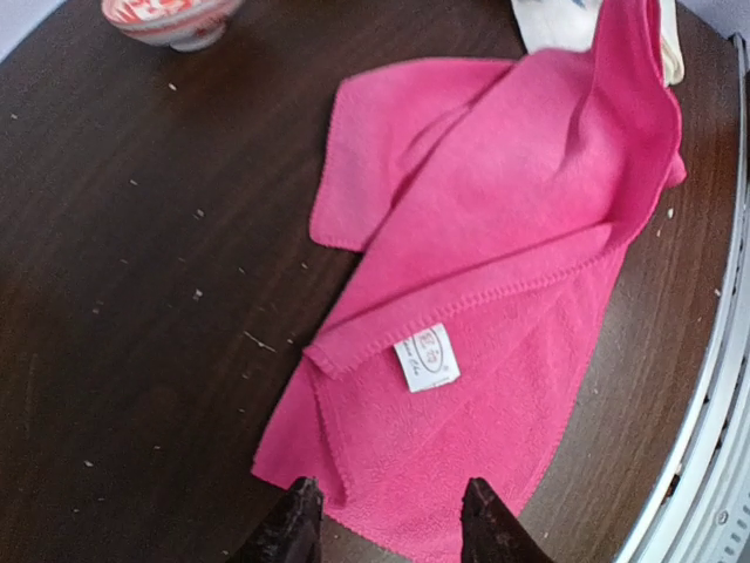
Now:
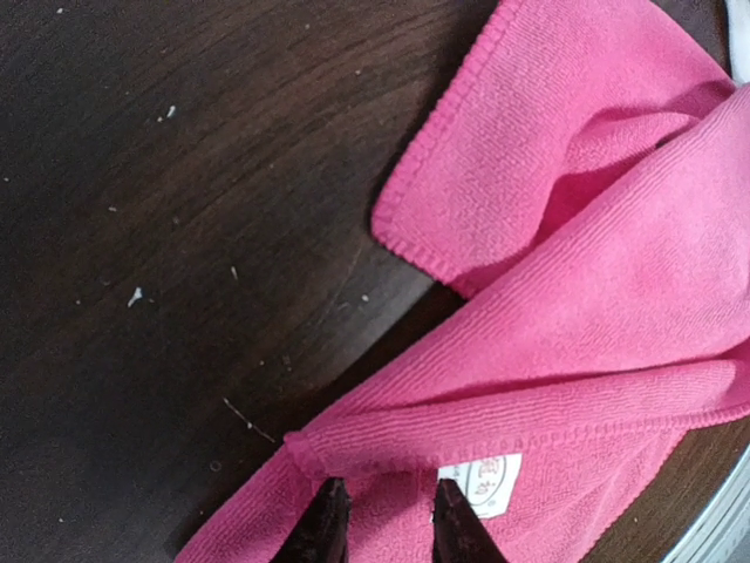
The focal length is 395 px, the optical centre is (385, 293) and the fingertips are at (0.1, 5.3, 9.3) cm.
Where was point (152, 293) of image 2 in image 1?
[205, 291]
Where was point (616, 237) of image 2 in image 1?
[429, 188]
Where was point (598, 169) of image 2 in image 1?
[420, 166]
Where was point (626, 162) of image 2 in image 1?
[429, 152]
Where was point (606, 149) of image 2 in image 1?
[416, 153]
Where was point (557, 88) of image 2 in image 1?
[370, 139]
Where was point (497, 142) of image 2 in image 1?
[352, 177]
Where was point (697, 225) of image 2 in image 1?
[495, 157]
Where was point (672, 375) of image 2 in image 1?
[536, 251]
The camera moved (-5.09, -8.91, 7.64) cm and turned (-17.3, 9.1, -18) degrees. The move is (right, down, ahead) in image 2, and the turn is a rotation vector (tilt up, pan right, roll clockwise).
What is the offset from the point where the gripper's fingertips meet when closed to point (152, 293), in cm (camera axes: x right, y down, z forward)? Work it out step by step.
In image 1: (205, 291)
Lens distortion: large, but it mostly cancels out here
With the camera's turn undone = (205, 291) rotated by (17.3, -9.1, 18) degrees = (137, 85)
Shift in y = 85 − 293 = -208 px
Pixels from centre = 85 − 293 = -208 px
Depth = (focal length × move down − pixels from centre × move ahead) / shift = (395 × (-8.91) − (-208) × 7.64) / (-208) = (-3519.45 − (-1589.12)) / (-208) = -1930.33 / (-208) = 9.3 cm
Right of the camera ≈ -6.2 cm
Down from the camera ≈ 0.0 cm
Offset = (right, down, depth) − fingertips = (-6.2, 0.0, 9.3) − (0.1, 5.3, 9.3) = (-6.3, -5.3, 0.0) cm
Between the fingers? no
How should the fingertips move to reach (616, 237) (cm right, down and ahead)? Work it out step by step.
In image 1: (429, 188)
Lens distortion: too large to triangulate
Depth ≈ 9.6 cm
Right of the camera ≈ 6.4 cm
Down from the camera ≈ -1.6 cm
Offset = (right, down, depth) − fingertips = (6.4, -1.6, 9.6) − (0.1, 5.3, 9.3) = (6.3, -6.9, 0.3) cm
Between the fingers? no
